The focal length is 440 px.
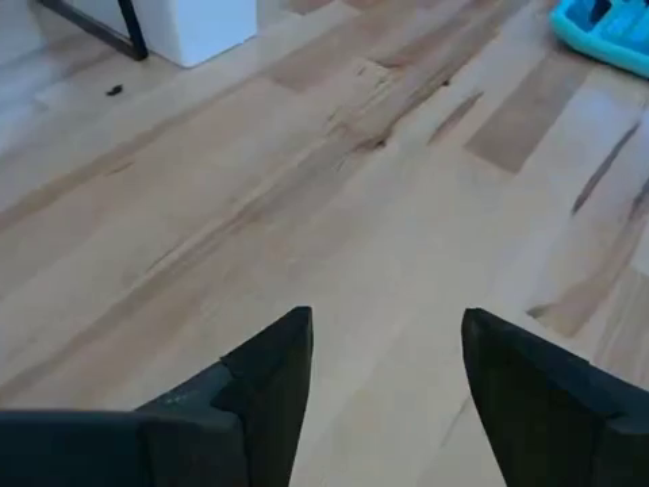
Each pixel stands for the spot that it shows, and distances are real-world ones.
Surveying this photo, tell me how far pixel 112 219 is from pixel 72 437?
0.853ft

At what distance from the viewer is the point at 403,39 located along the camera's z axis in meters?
0.43

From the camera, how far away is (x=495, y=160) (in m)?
0.32

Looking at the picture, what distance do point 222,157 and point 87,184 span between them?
0.292 feet

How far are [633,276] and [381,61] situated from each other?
27.0 cm

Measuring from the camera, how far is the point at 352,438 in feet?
0.65

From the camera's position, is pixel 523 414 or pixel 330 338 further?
pixel 330 338

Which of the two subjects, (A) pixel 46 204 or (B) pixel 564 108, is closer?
(A) pixel 46 204

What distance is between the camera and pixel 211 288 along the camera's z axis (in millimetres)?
245

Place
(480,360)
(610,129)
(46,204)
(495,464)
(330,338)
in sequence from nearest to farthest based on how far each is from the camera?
(480,360) → (495,464) → (330,338) → (46,204) → (610,129)

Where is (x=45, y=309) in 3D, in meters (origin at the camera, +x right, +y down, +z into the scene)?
(-0.147, 0.035, 0.231)

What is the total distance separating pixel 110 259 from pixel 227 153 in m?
0.11

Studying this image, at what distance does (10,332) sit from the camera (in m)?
0.22

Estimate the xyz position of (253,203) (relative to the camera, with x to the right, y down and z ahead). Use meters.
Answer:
(-0.046, -0.026, 0.285)

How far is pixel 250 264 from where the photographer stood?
0.26 m

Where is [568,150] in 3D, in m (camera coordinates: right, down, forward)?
(0.189, -0.072, 0.334)

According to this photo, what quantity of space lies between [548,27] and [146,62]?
15.97 inches

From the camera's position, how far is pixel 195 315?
0.23 metres

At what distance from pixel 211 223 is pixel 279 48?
0.21 meters

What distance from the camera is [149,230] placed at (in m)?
0.27

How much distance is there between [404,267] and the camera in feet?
0.85

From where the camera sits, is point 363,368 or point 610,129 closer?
point 363,368

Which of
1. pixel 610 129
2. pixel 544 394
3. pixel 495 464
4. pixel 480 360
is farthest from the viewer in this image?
pixel 610 129
